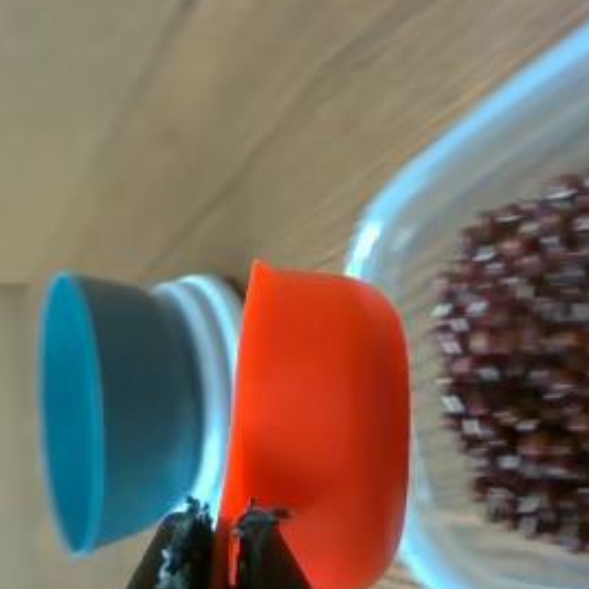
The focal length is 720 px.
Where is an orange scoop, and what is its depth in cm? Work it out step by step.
Pixel: (319, 434)
Opposite edges: (234, 423), (407, 443)
Span in the image = √((407 − 234)² + (443 − 423)²) = 174 px
Real span ≈ 3.0 cm
Distance = focal length × real span ÷ span in the image = 720 × 3.0 ÷ 174 = 12.4 cm
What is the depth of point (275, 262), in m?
0.406
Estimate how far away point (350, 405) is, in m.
0.118
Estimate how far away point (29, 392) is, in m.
1.165
